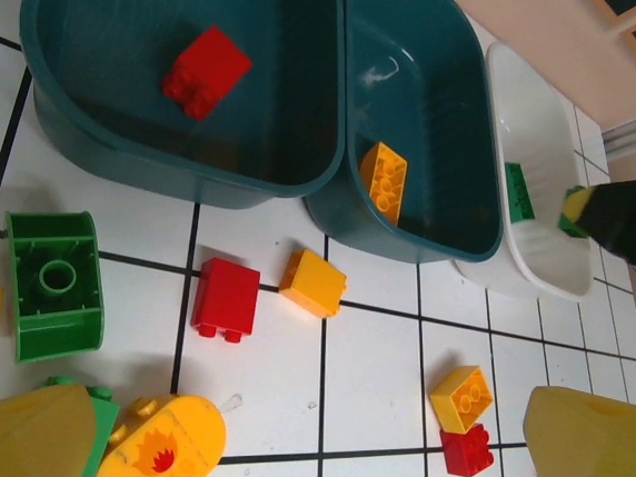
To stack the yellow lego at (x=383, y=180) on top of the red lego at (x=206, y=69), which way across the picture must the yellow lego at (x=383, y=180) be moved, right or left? left
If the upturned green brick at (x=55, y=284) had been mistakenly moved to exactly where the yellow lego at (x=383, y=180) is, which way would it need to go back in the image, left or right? left
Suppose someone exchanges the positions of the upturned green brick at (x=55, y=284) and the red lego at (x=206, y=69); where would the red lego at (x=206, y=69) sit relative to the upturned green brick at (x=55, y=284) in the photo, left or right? left
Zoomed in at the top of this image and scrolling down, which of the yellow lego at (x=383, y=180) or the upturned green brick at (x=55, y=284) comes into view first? the yellow lego
